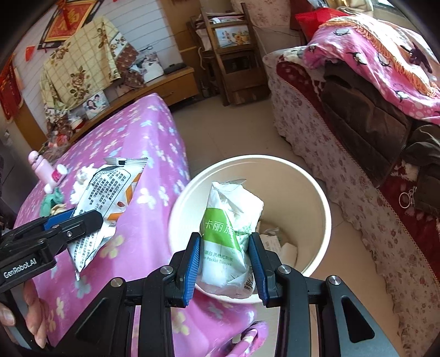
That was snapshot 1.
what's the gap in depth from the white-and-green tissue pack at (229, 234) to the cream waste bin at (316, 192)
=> 5.6 inches.
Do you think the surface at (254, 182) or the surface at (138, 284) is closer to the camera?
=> The surface at (138, 284).
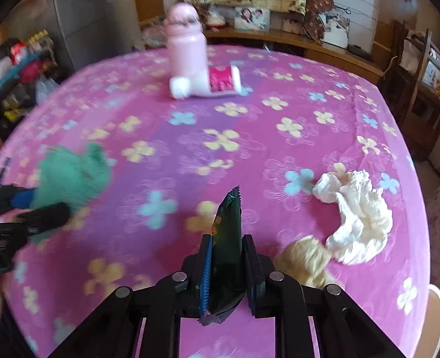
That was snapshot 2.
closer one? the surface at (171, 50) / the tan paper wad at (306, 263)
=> The tan paper wad at (306, 263).
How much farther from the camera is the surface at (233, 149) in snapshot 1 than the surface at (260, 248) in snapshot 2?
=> 31.1 inches.
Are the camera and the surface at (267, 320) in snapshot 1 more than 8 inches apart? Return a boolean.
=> True
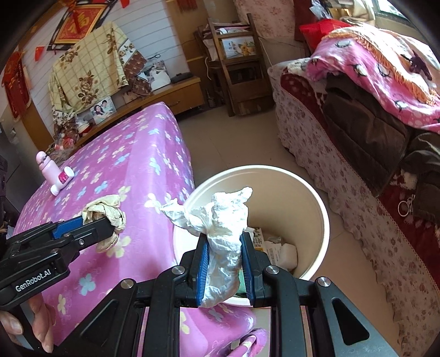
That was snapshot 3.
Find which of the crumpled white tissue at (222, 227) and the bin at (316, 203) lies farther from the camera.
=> The bin.
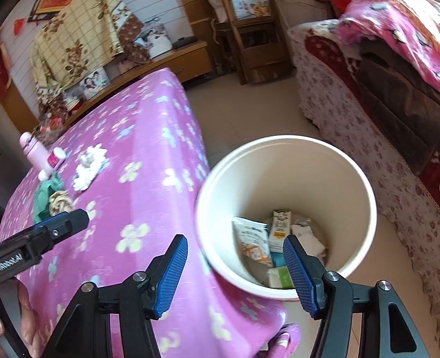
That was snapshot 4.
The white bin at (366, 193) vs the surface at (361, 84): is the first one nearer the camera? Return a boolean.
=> True
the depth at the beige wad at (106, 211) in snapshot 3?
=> 4.9 inches.
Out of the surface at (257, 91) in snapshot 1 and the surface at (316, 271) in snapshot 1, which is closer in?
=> The surface at (316, 271) in snapshot 1.
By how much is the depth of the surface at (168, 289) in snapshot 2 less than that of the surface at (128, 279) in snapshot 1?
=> 3.1 inches.
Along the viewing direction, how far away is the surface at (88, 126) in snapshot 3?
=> 46.5 inches.
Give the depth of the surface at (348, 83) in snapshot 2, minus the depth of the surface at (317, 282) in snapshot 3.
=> 11.8 inches.
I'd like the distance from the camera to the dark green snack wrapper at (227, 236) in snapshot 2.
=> 4.3 inches.
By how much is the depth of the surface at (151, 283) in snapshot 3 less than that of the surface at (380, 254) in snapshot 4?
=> 13.3 inches.
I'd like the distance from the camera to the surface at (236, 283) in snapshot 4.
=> 7.9 inches.
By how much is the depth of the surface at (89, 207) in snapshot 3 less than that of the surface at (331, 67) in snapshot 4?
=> 11.9 inches.
